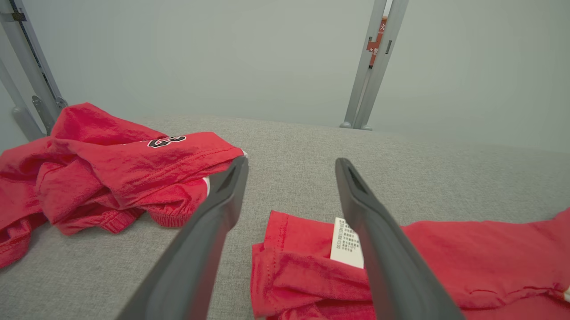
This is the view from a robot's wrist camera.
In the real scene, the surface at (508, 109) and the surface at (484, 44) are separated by 248 mm, point to point.
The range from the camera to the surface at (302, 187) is 262 mm.
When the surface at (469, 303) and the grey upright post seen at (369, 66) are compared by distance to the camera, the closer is the surface at (469, 303).
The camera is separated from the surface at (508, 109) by 658 mm.
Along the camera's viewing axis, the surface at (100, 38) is 605 mm out.
